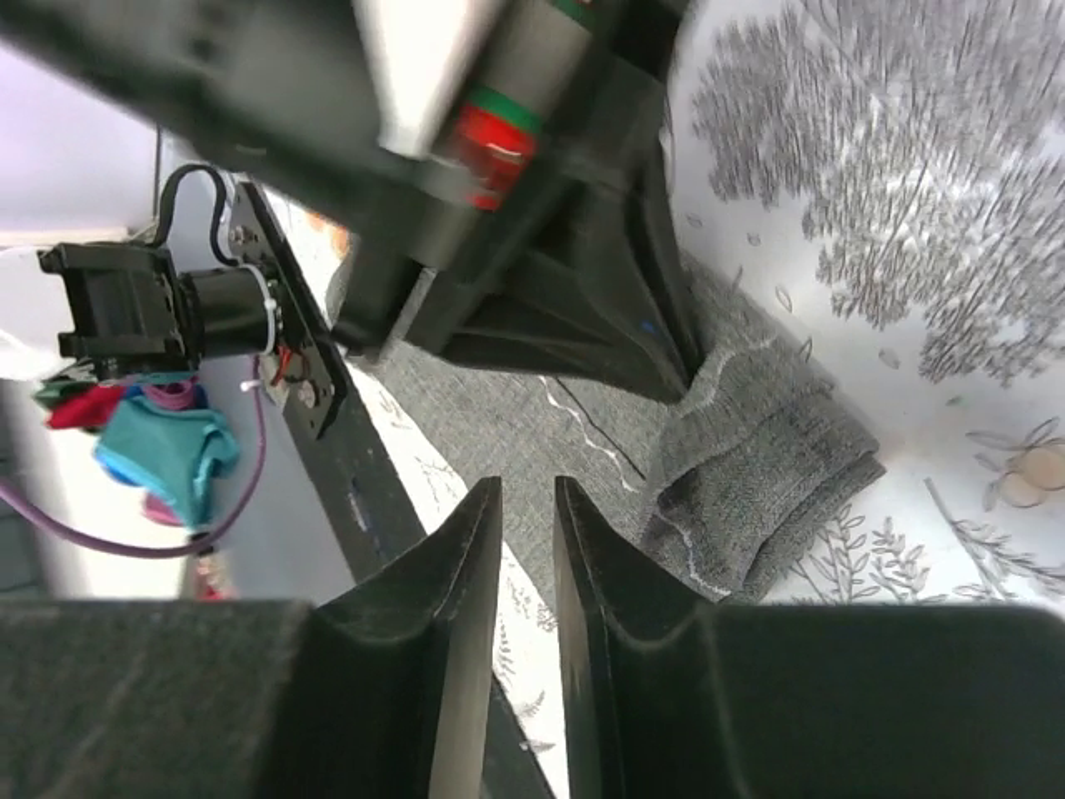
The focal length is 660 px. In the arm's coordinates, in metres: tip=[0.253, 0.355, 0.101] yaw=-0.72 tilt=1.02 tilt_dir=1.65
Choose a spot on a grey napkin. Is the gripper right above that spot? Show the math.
Grey napkin: at (723, 481)
Going straight down, the gripper lands at: (679, 445)
Offset right in the image ≈ 0.008 m
Offset up in the image ≈ -0.011 m
Image right, in the arm's axes = (cos(yaw), sin(yaw)) = (cos(-0.72), sin(-0.72)) = (0.752, -0.659)
Image up, in the arm's axes = (-sin(yaw), cos(yaw)) = (0.659, 0.752)
Move = offset right * image right + offset up * image up = 0.008 * (0.752, -0.659) + (-0.011) * (0.659, 0.752) = (-0.001, -0.014) m
Goal = tip + move = (0.253, 0.355) + (-0.001, -0.014) = (0.252, 0.341) m
Length of the move = sqrt((-0.001)^2 + (-0.014)^2) = 0.014 m
Lined up (within 0.02 m)? 0.014 < 0.02, so yes
